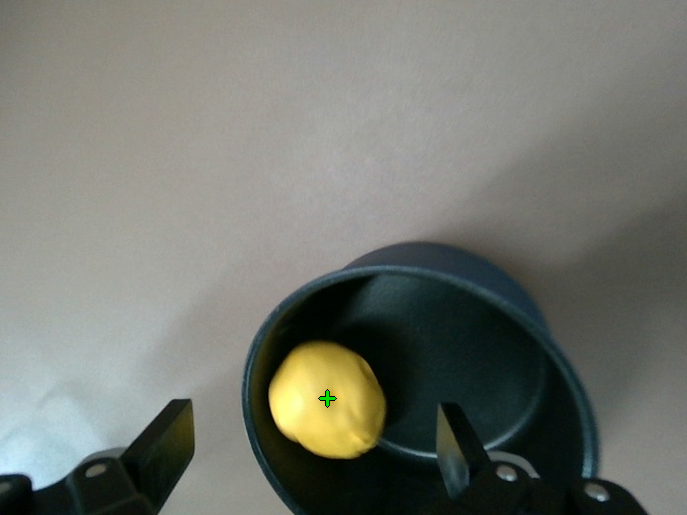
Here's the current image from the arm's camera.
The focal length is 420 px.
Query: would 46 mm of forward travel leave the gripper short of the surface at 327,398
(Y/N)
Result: Y
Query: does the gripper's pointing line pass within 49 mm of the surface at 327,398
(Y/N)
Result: Y
